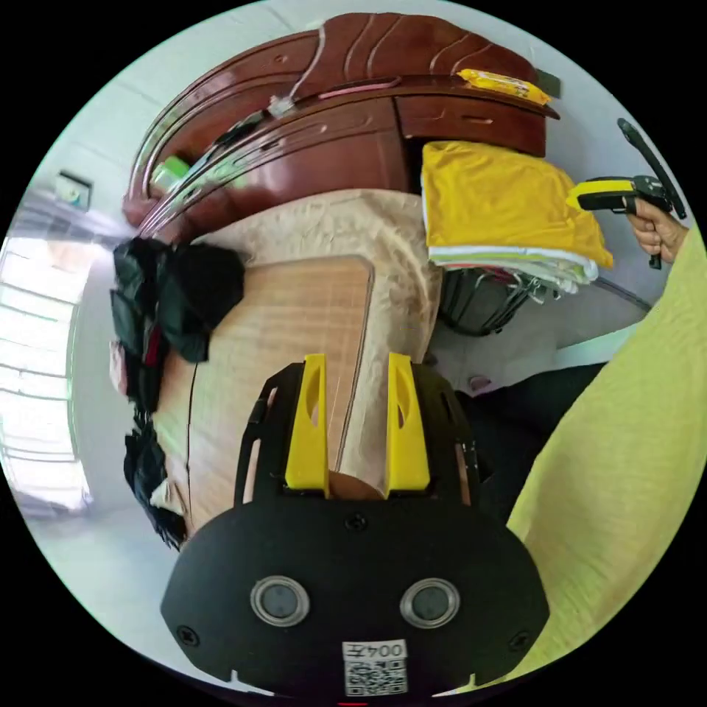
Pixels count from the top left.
What depth would a depth sensor at the camera report for the surface at (199, 349)?
(a) 67.0 cm (b) 38.5 cm (c) 202.2 cm (d) 116.4 cm
a
What depth would a depth sensor at the camera report for the surface at (256, 194)?
(a) 22.2 cm (b) 47.2 cm
b
What depth would a depth sensor at the camera report for the surface at (173, 327)?
(a) 381.9 cm (b) 112.9 cm (c) 61.4 cm (d) 207.6 cm
c
What depth would a depth sensor at the camera report for the surface at (270, 185)?
(a) 24.3 cm (b) 43.9 cm
b
What depth would a depth sensor at the camera report for the surface at (240, 309)?
(a) 63.9 cm (b) 132.8 cm (c) 275.7 cm
a
What depth would a depth sensor at the camera report for the surface at (333, 444)?
(a) 23.1 cm (b) 46.4 cm
b
